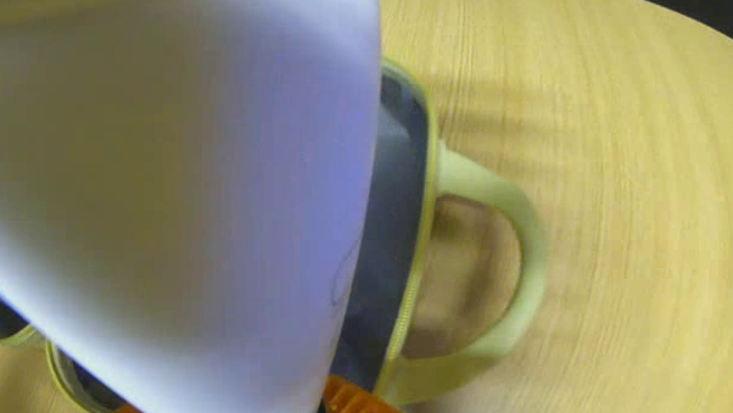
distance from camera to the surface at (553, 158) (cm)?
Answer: About 29.6 cm.
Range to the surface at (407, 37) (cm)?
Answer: About 34.2 cm.
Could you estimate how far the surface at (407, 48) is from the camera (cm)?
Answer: About 33.9 cm.
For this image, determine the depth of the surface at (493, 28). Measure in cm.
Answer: About 33.8 cm.
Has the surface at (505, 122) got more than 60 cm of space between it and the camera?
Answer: No.
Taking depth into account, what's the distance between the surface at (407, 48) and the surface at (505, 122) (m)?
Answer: About 0.119 m.
